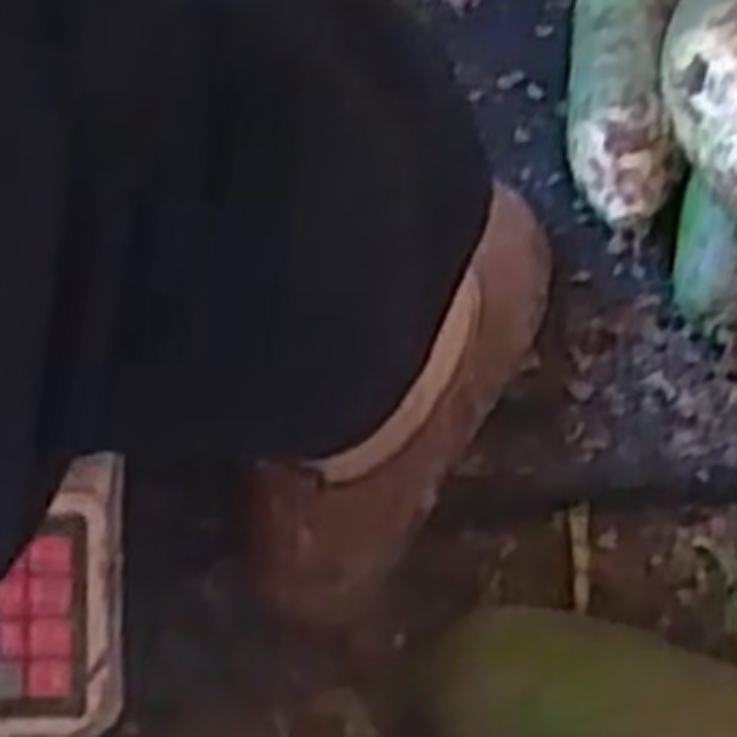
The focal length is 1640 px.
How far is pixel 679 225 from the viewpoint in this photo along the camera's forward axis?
0.727 meters

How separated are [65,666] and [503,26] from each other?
41.4cm

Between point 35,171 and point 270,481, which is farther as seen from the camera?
point 270,481

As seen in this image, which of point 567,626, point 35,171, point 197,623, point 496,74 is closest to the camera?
point 35,171

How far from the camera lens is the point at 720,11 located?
0.705 meters

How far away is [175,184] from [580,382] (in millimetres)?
423

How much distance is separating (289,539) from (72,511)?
83mm

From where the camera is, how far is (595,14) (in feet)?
2.629

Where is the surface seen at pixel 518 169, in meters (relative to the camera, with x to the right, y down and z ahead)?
(0.074, -0.099, 0.811)

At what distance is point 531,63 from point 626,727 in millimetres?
391

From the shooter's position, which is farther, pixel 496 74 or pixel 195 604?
pixel 496 74

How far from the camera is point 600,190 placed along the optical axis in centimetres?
75.8

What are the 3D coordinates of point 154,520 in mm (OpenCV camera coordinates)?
(-89, 63, 688)

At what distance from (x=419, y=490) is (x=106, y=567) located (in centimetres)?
12.6

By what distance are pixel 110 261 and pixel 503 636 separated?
1.049 feet

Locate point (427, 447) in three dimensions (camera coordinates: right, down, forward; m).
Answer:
(0.024, 0.031, 0.659)

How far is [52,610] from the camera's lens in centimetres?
63.1

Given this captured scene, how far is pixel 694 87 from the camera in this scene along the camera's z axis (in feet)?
2.287

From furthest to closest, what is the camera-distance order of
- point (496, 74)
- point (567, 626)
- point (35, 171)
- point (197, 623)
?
point (496, 74) > point (197, 623) > point (567, 626) > point (35, 171)

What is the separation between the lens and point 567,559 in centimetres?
68.0

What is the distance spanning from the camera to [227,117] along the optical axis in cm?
33.4

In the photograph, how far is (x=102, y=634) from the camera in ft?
2.077
